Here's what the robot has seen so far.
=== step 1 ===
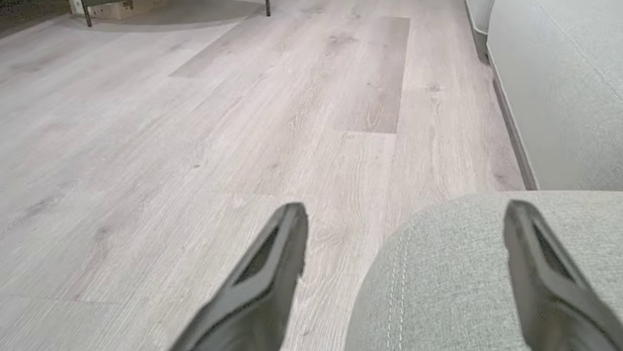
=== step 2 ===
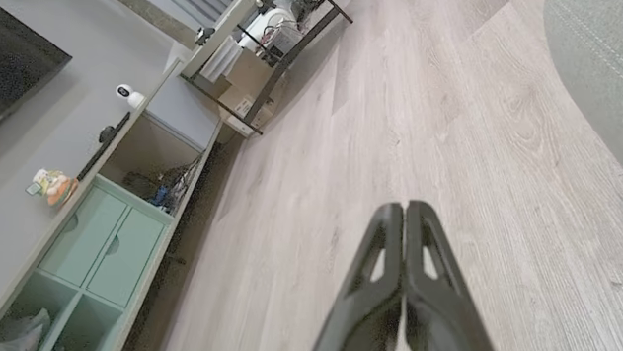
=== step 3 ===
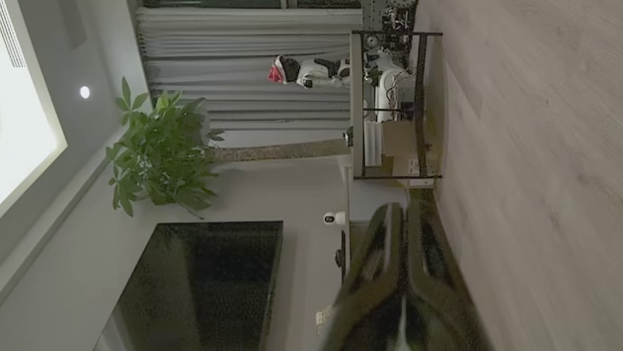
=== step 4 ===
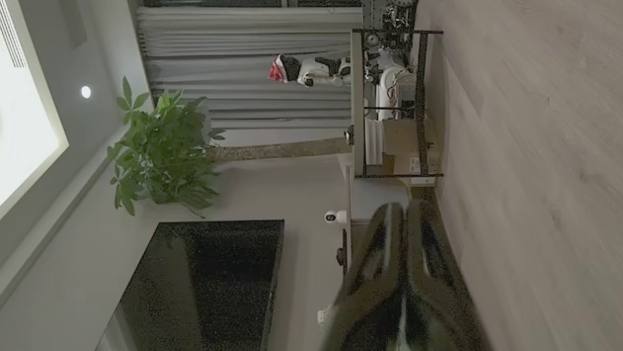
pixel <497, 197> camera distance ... 5.3ft
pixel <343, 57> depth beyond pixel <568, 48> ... 8.9ft
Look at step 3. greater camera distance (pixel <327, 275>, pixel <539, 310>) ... Pixel <327, 275>
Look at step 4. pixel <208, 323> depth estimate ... 8.0ft
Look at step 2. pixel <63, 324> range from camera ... 5.5ft
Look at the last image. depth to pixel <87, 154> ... 13.8ft
